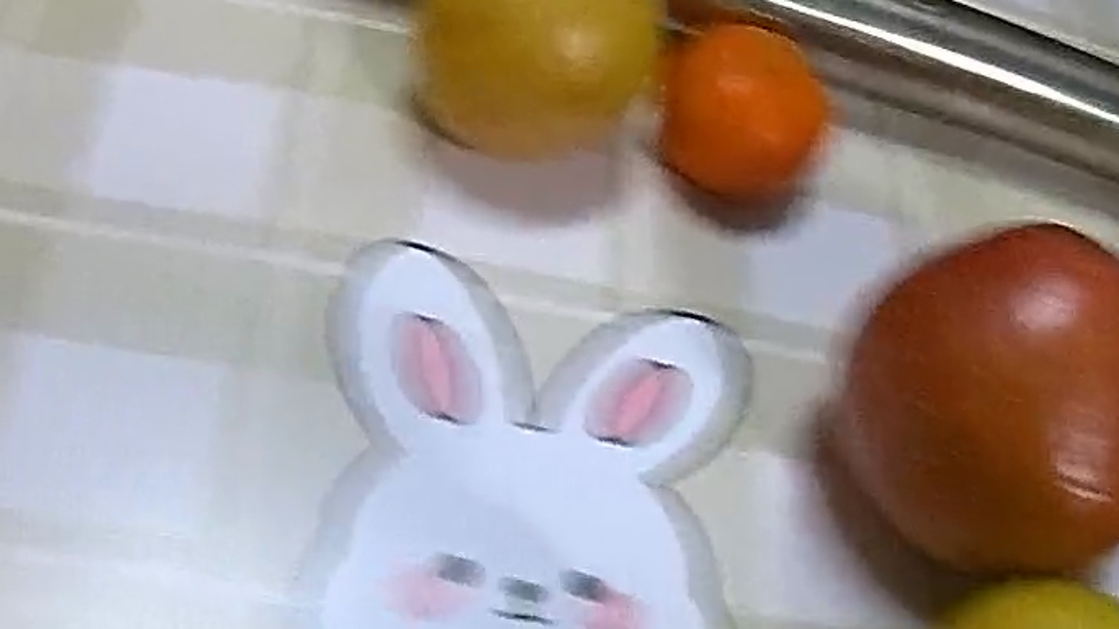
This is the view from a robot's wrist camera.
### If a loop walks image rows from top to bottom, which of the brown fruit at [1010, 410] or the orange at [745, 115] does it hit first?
The orange.

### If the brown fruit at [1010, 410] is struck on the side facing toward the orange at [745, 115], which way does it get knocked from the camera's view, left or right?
Right.

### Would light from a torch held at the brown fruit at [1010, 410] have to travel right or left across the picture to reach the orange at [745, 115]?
Left.

